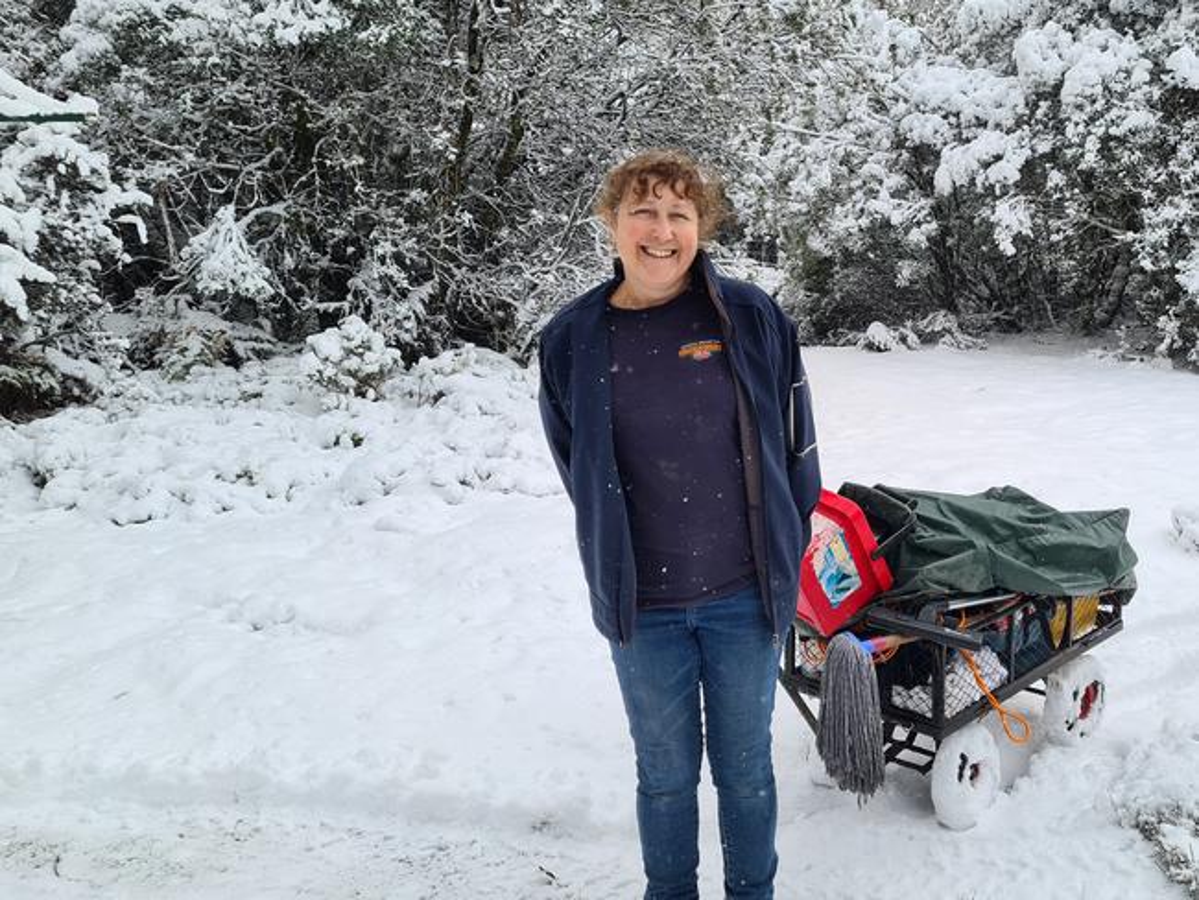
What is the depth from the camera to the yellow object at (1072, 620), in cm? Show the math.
Edge pixels: (1098, 595), (1056, 647)
Physical size parallel to the image plane ≈ 24.9 cm
Size in the image = √((1098 - 1056)² + (647 - 595)²) = 67 px
Focal length ≈ 900 px
Depth = focal length · physical size / size in the image = 900 · 24.9 / 67 = 334.5 cm
